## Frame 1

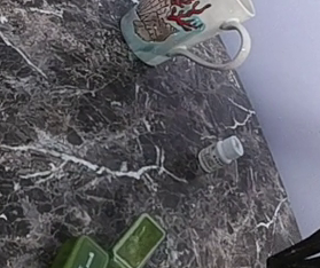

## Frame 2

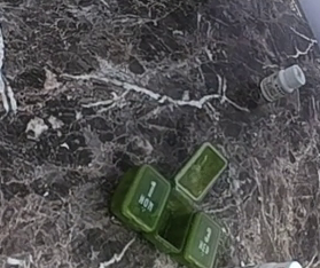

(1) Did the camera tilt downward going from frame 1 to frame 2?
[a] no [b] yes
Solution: b
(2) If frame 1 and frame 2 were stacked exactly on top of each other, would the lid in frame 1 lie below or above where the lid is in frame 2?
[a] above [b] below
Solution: b
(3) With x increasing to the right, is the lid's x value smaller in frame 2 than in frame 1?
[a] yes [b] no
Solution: b
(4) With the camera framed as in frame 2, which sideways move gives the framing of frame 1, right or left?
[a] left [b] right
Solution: b
